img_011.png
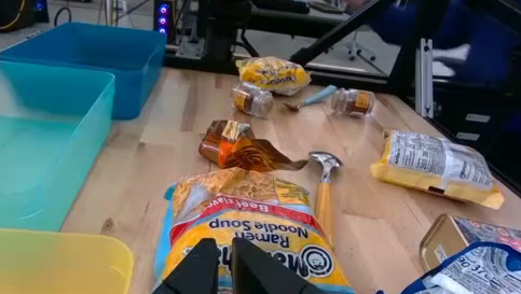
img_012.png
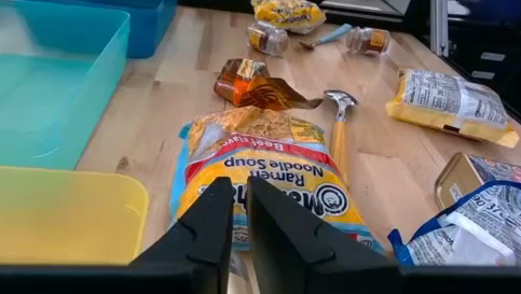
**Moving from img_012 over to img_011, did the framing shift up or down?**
Up

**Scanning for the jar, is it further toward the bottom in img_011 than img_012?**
Yes

